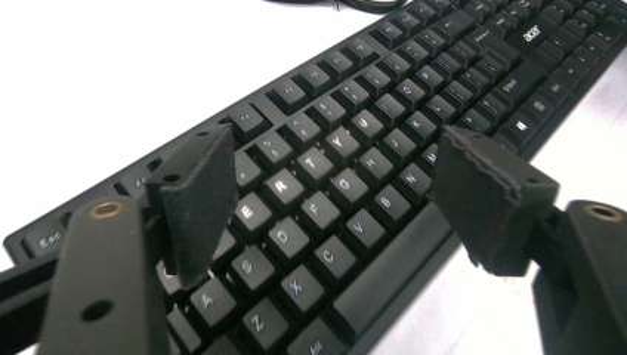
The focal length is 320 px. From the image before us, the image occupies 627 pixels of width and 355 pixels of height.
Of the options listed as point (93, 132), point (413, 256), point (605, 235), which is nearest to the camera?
point (605, 235)

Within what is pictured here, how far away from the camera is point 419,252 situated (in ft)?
0.466

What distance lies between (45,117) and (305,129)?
0.139m

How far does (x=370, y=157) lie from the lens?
15.8 cm

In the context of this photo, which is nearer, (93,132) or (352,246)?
(352,246)

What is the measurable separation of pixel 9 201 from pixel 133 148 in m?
0.057

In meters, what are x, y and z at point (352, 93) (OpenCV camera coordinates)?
(0.021, -0.046, 0.176)

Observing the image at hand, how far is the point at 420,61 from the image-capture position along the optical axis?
0.641 feet

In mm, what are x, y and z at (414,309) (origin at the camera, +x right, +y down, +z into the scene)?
(46, 61, 147)

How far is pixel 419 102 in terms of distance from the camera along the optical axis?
0.182m

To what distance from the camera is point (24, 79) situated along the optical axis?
179mm

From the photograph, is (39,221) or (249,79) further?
(249,79)

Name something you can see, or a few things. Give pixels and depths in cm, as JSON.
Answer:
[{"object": "letter keys", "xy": [340, 141], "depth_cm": 16.0}]

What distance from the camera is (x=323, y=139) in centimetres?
16.3

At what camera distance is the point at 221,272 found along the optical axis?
5.07 inches

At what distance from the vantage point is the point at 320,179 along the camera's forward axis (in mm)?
150

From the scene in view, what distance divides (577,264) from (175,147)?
5.71 inches

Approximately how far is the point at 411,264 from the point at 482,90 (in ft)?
0.398
